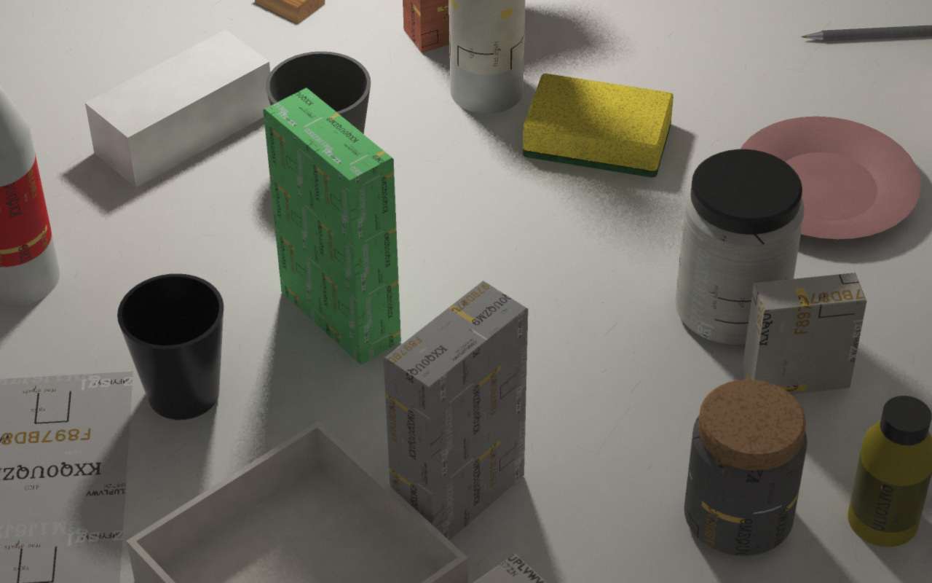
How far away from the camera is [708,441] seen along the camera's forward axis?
121.5 centimetres

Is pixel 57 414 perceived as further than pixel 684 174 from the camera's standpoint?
No

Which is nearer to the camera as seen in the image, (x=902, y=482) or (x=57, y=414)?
(x=902, y=482)

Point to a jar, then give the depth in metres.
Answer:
[735,239], 1.330 metres

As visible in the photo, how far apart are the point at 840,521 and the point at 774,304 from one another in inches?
5.88

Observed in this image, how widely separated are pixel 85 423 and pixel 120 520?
93 millimetres

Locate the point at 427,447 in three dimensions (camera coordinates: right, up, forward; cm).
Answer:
(-2.4, -9.5, 120.1)

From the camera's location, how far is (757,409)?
4.026ft

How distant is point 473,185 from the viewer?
1.529 metres

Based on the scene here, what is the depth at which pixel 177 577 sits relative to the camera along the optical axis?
1.258 meters

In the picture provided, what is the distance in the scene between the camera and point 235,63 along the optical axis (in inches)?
61.29

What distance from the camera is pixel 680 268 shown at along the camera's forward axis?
139.5 cm

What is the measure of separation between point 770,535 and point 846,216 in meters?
0.334

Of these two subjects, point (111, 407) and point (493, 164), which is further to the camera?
point (493, 164)

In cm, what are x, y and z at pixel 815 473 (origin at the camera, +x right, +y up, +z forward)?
(23.5, -12.2, 132.1)

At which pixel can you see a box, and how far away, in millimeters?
(334,224), 1318 millimeters

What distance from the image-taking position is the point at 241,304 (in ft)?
4.715

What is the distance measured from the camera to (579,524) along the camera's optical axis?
1291mm

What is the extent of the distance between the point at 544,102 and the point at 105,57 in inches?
14.92
